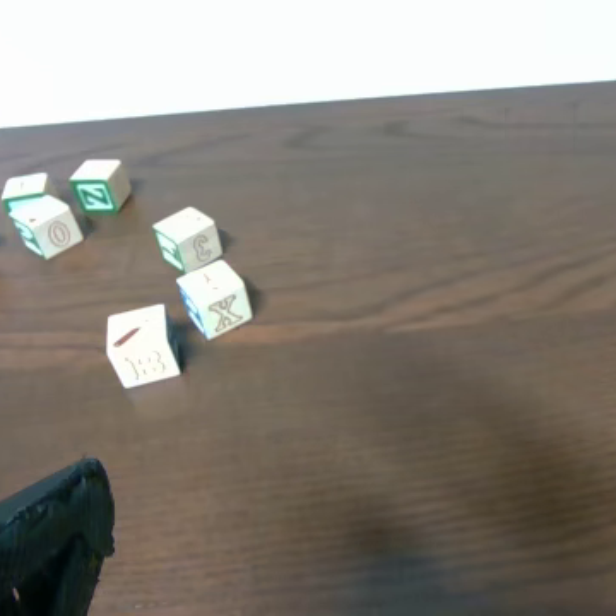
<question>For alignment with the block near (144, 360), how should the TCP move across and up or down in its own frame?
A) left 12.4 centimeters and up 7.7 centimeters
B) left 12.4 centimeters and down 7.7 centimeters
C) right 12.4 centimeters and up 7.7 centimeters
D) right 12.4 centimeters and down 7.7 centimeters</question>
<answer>B</answer>
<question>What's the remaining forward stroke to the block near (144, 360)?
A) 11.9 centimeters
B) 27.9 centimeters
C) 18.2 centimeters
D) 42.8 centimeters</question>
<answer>C</answer>
